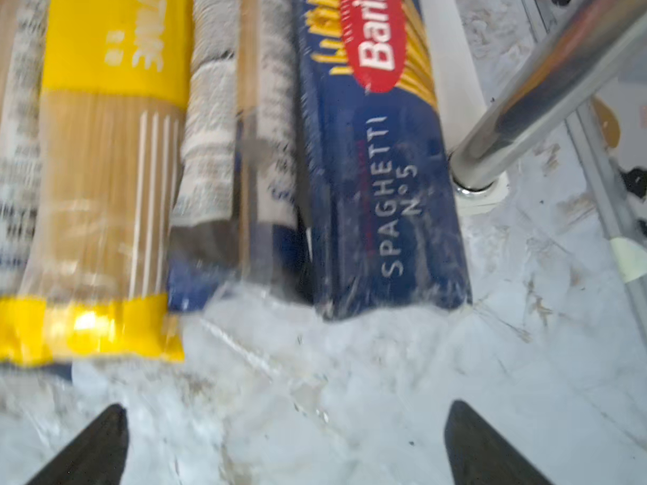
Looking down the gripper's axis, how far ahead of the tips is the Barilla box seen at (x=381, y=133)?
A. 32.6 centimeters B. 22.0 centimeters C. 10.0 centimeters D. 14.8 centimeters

C. 10.0 centimeters

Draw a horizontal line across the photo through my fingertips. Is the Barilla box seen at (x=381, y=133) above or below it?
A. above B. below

A. above

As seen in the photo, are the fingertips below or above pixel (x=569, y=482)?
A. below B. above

B. above

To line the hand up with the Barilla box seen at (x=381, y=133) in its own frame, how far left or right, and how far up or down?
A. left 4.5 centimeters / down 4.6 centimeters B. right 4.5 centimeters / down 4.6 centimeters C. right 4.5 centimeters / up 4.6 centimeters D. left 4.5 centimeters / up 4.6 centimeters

C. right 4.5 centimeters / up 4.6 centimeters

